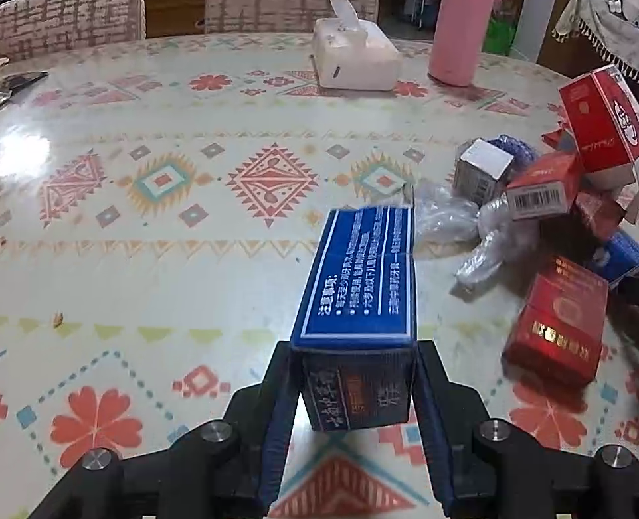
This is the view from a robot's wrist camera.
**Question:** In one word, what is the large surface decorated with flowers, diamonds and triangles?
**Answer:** Table

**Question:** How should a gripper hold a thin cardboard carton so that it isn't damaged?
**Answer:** Gently, without crushing its sides.

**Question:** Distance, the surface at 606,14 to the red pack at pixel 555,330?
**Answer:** 1710 mm

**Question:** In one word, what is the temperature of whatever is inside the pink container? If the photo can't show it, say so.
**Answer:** Unknown

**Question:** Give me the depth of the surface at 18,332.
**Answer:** 208 mm

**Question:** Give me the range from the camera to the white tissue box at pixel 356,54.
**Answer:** 426 mm

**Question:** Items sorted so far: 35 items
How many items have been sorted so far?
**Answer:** 35 items

